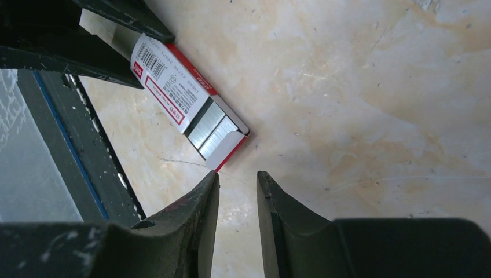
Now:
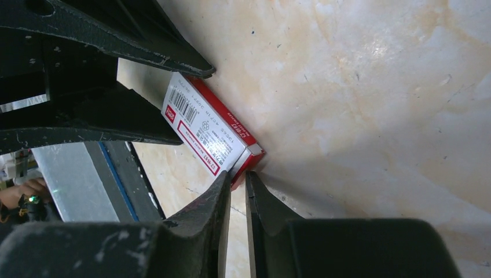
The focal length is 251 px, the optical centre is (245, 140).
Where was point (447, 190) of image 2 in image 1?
[381, 110]
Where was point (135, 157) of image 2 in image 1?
[104, 138]
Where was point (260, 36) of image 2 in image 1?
[237, 4]
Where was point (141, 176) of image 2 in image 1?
[110, 157]
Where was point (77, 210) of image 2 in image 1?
[22, 216]
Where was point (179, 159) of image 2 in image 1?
[155, 130]
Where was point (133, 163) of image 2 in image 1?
[101, 145]
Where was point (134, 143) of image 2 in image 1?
[103, 123]
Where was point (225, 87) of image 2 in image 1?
[204, 51]
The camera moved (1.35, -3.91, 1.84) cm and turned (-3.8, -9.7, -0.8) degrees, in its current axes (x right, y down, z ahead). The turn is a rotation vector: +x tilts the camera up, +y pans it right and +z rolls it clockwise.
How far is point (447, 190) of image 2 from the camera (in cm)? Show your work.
Match in image 1: (381, 110)
Lens distortion: small
With the camera's turn undone = (381, 110) rotated by (3.8, 9.7, 0.8) degrees = (445, 91)
Parallax in y = 91 - 190 = -99 px
Pixels from centre = 91 - 140 = -49 px
Depth = (focal length * move down - pixels from centre * move ahead) / parallax = (251 * (-3.91) - (-49) * 1.84) / (-99) = (-981.41 - (-90.16)) / (-99) = -891.25 / (-99) = 9.0 cm
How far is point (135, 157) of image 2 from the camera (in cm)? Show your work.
Match in image 1: (104, 138)
Lens distortion: small
With the camera's turn undone = (104, 138) rotated by (3.8, 9.7, 0.8) degrees = (155, 121)
Parallax in y = 121 - 157 = -36 px
Pixels from centre = 121 - 140 = -19 px
Depth = (focal length * move down - pixels from centre * move ahead) / parallax = (251 * (-3.91) - (-19) * 1.84) / (-36) = (-981.41 - (-34.96)) / (-36) = -946.45 / (-36) = 26.3 cm
